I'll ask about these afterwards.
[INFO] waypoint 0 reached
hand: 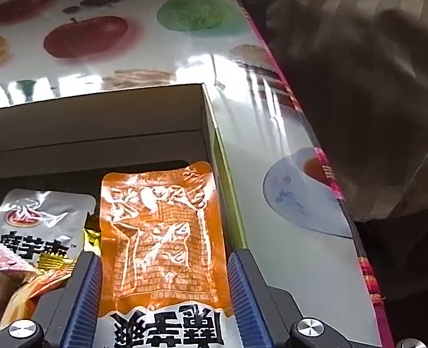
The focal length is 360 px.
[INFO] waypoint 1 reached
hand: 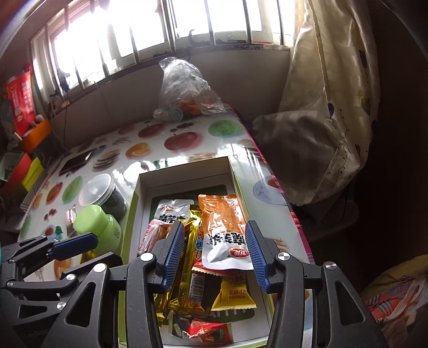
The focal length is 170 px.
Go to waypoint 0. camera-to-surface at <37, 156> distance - 20 cm.
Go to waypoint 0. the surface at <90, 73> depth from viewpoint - 26 cm.
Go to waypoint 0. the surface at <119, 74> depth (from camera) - 26 cm.
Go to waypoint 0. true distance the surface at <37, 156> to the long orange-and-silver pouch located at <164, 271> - 12 cm.
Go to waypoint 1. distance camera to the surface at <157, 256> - 8 cm.
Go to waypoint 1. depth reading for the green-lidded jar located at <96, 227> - 16 cm.
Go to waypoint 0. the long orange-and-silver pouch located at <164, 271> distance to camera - 12 cm.
